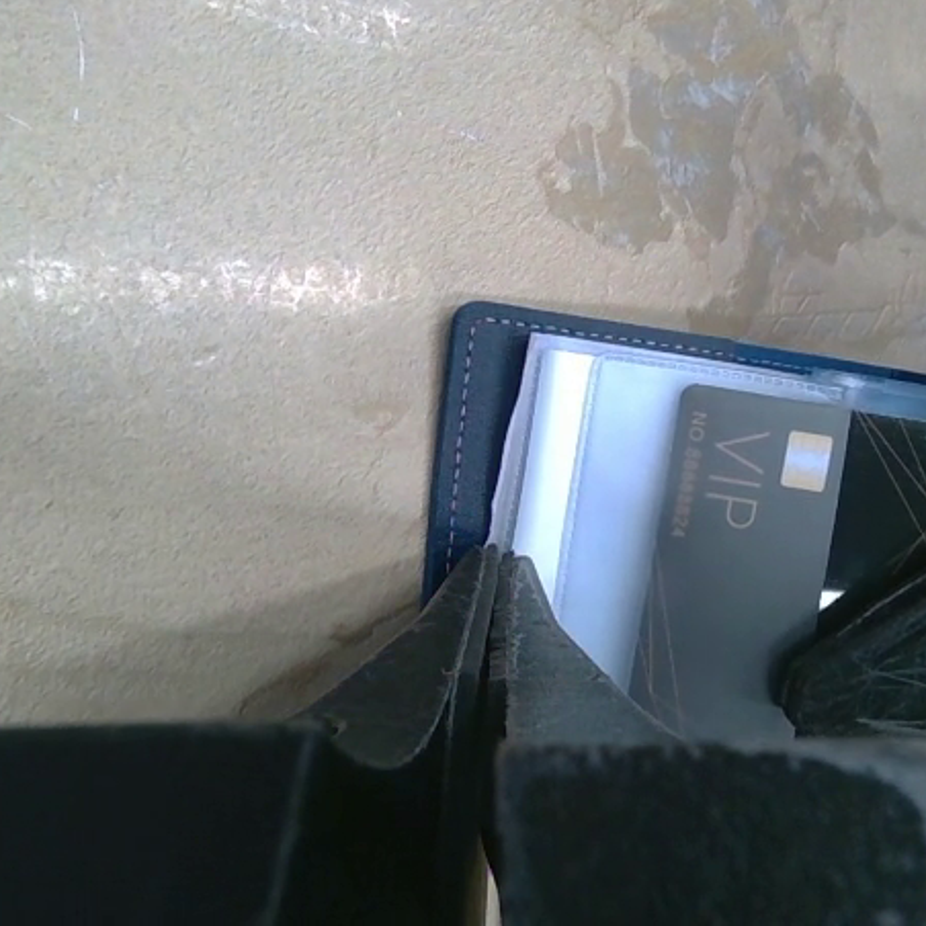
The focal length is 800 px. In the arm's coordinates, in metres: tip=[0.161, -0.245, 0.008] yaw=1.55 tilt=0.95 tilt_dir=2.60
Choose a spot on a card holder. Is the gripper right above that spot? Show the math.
Card holder: pixel (453, 435)
Going straight down, the gripper lands at: (476, 566)
Gap right in the image ~ -0.007 m
Gap up in the image ~ 0.025 m
Image right, in the arm's axes = (cos(yaw), sin(yaw)) = (cos(1.55), sin(1.55)) = (0.021, 1.000)
Image up, in the arm's axes = (-sin(yaw), cos(yaw)) = (-1.000, 0.021)
Move = gap right * image right + gap up * image up = -0.007 * (0.021, 1.000) + 0.025 * (-1.000, 0.021) = (-0.025, -0.006) m
Goal = tip + move = (0.161, -0.245) + (-0.025, -0.006) = (0.136, -0.251) m
Distance to move = sqrt((-0.025)**2 + (-0.006)**2) = 0.026 m
Lined up (within 0.02 m)? 0.026 >= 0.02, so no
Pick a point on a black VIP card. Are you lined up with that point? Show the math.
Black VIP card: pixel (742, 539)
Going straight down, the gripper lands at: (476, 566)
Gap right in the image ~ 0.042 m
Gap up in the image ~ 0.005 m
Image right, in the arm's axes = (cos(yaw), sin(yaw)) = (cos(1.55), sin(1.55)) = (0.021, 1.000)
Image up, in the arm's axes = (-sin(yaw), cos(yaw)) = (-1.000, 0.021)
Move = gap right * image right + gap up * image up = 0.042 * (0.021, 1.000) + 0.005 * (-1.000, 0.021) = (-0.004, 0.042) m
Goal = tip + move = (0.161, -0.245) + (-0.004, 0.042) = (0.157, -0.203) m
Distance to move = sqrt((-0.004)**2 + 0.042**2) = 0.042 m
Lined up (within 0.02 m)? 0.042 >= 0.02, so no
